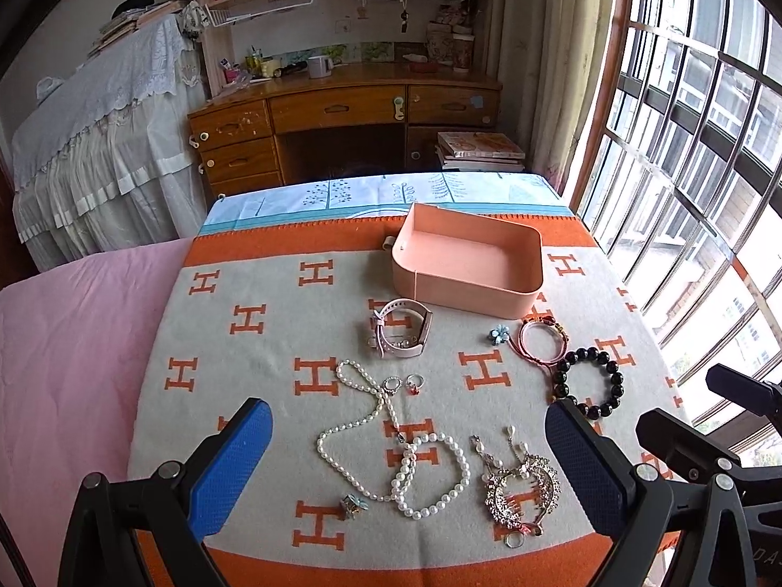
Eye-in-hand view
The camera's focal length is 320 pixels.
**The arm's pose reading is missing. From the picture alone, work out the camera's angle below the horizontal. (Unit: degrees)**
Approximately 49 degrees.

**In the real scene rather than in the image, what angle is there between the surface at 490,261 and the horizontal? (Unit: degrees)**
Approximately 2 degrees.

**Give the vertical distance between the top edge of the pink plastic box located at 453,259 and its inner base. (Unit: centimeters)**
Approximately 4.4 cm.

